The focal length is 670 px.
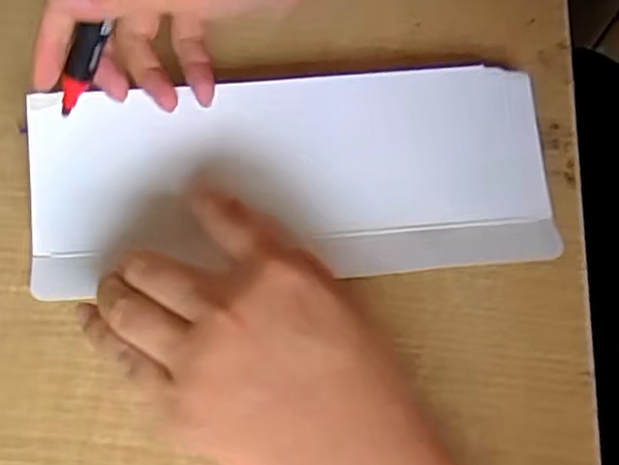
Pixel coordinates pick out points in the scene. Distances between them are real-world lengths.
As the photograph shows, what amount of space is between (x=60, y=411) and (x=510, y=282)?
0.803ft

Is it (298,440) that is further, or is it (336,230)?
(336,230)

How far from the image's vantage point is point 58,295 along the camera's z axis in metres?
0.357

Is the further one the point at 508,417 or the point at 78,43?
the point at 508,417

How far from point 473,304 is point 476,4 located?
0.196 meters

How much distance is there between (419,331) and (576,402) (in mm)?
85

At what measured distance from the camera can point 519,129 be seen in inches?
15.52

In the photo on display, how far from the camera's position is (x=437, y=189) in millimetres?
390

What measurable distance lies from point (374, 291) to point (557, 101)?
0.166m

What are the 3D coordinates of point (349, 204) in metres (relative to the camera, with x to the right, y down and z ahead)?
(0.022, -0.017, 0.382)

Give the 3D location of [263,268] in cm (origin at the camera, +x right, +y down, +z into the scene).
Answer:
(-2.0, 1.5, 29.2)

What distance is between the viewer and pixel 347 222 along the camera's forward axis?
0.380 meters

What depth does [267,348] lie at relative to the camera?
10.95 inches

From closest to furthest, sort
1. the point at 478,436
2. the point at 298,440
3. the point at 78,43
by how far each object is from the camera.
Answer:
the point at 298,440 < the point at 78,43 < the point at 478,436

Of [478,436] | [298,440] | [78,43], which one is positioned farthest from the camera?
[478,436]

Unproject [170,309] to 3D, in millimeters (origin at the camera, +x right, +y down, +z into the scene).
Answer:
(-61, 33, 297)

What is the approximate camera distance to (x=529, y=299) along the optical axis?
373mm

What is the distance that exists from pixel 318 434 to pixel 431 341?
0.377 feet

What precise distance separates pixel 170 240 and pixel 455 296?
15.7 centimetres

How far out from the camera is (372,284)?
368mm

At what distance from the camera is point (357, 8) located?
41.5 cm

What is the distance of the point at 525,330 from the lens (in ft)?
1.211

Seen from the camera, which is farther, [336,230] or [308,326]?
[336,230]
